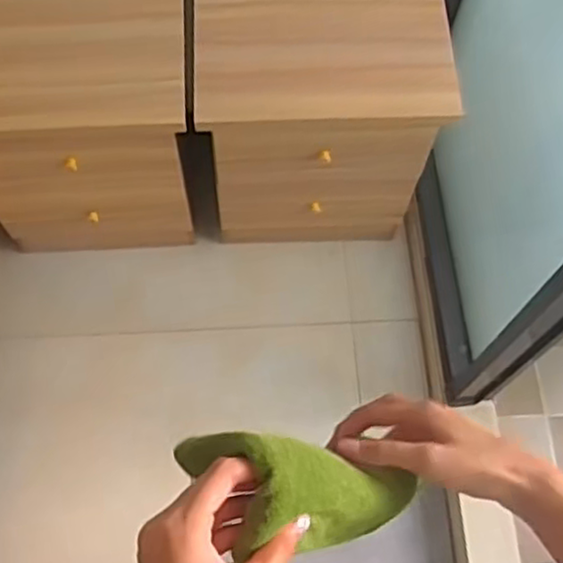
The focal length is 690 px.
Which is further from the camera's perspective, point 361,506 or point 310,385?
point 310,385

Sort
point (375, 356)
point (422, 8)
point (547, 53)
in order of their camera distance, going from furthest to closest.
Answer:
point (375, 356) > point (422, 8) > point (547, 53)

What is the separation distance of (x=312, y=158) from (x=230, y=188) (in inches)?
7.49

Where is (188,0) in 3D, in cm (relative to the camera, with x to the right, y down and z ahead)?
(-17.8, -53.2, 134.1)

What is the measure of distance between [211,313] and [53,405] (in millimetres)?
429

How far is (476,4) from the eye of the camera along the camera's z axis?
1.39 meters

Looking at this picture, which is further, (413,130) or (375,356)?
(375,356)

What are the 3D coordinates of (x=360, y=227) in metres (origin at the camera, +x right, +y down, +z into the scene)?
(0.178, -0.119, 1.576)

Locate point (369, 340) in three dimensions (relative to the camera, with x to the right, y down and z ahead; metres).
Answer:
(0.210, 0.142, 1.654)

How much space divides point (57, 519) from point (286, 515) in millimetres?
1329

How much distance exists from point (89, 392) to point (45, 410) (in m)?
0.10

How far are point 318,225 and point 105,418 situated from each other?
65.7cm

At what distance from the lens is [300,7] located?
4.448 ft

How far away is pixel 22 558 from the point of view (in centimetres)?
147.6

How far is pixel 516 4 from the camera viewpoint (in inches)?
49.40

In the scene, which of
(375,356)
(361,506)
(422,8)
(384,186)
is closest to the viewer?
(361,506)

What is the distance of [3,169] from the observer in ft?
4.40

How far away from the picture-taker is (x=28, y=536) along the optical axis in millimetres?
1486

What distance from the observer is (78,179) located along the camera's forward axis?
4.567 feet

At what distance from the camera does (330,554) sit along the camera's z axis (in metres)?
1.39

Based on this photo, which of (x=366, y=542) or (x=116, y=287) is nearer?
(x=366, y=542)

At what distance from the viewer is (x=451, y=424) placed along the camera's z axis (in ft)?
1.46

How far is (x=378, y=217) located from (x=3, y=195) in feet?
2.59
